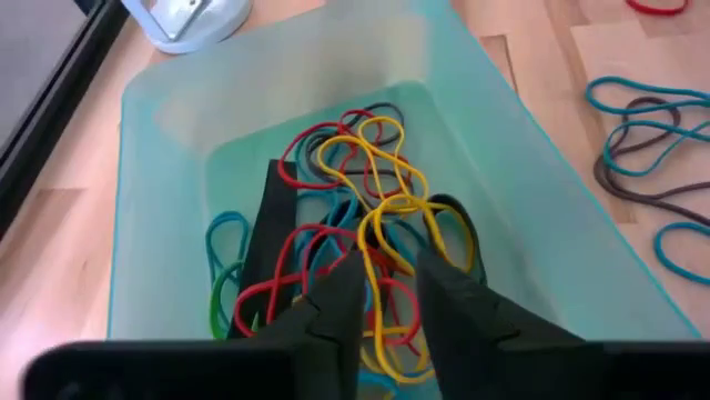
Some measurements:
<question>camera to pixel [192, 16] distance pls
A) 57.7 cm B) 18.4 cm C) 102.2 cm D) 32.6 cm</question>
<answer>D)</answer>
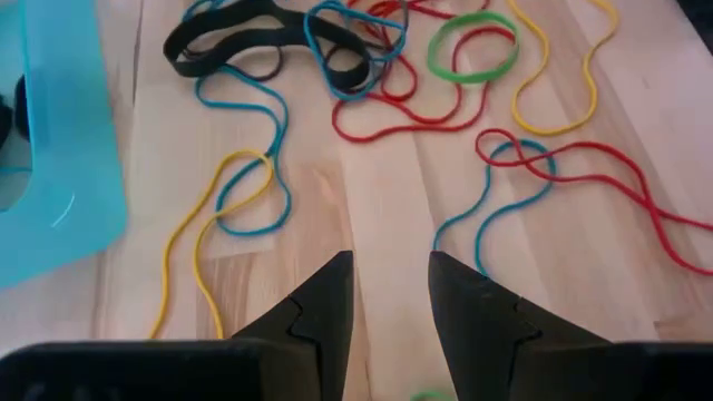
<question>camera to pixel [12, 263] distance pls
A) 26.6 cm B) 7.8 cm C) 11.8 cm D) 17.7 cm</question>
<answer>D)</answer>
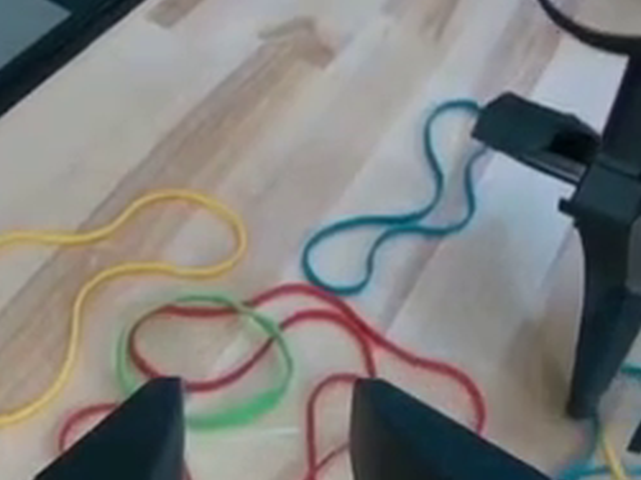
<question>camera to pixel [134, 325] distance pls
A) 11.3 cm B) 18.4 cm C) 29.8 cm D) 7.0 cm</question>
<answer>C)</answer>
